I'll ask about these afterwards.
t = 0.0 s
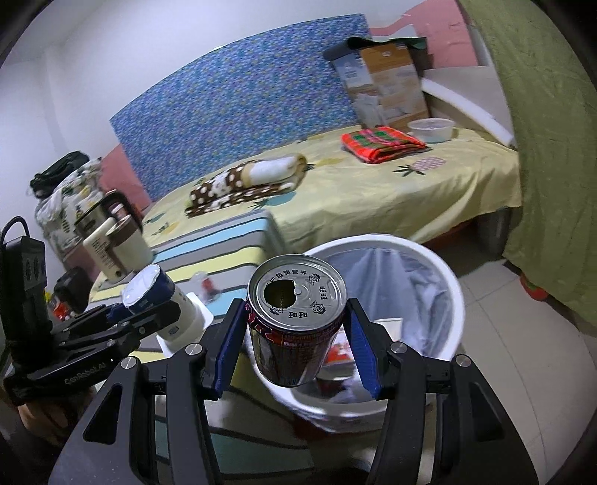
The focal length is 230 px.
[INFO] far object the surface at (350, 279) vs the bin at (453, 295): the surface at (350, 279)
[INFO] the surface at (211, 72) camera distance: 1085 millimetres
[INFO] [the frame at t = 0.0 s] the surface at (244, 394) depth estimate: 215 millimetres
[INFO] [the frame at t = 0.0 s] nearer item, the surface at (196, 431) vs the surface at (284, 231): the surface at (196, 431)
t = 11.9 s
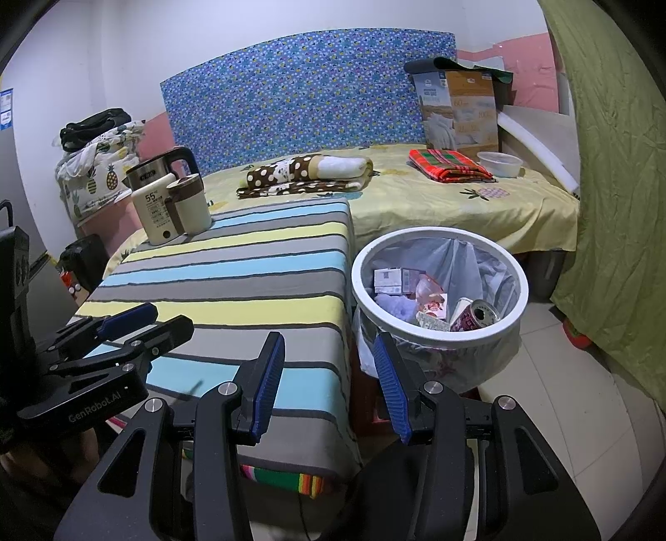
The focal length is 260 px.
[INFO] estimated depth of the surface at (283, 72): 1157 millimetres
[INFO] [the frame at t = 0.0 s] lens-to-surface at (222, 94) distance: 1181 millimetres
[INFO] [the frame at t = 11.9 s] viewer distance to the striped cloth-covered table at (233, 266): 402 millimetres
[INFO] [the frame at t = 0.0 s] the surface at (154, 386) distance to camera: 62 millimetres
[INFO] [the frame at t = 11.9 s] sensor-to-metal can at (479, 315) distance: 259 millimetres
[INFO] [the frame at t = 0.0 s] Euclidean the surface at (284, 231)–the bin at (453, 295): 483 millimetres
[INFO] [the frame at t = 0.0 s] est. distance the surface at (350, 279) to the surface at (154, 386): 303 millimetres
